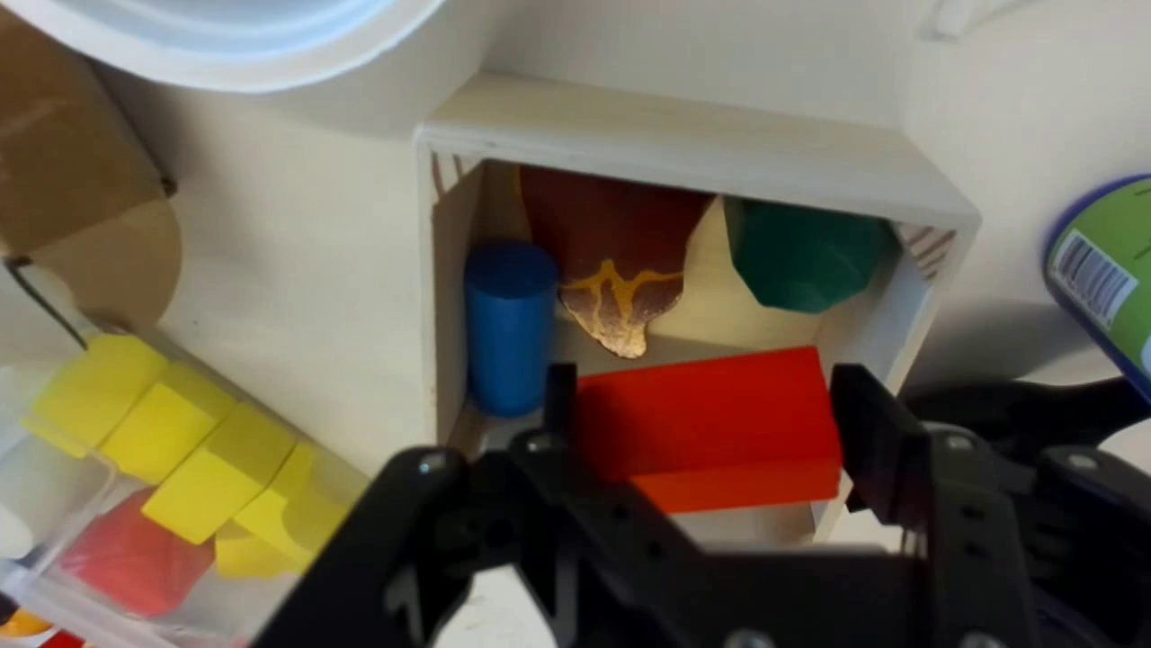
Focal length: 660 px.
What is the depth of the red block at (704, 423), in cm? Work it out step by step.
Actual size ≈ 3.5 cm
Endpoints: (696, 361), (716, 510)
Apparent size = √((716 − 696)² + (510 − 361)²) = 150 px
Distance from the camera = focal length × actual size / apparent size = 660 × 3.5 / 150 = 15.4 cm
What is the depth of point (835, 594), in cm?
8.8
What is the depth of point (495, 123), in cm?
15.5
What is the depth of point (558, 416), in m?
0.134
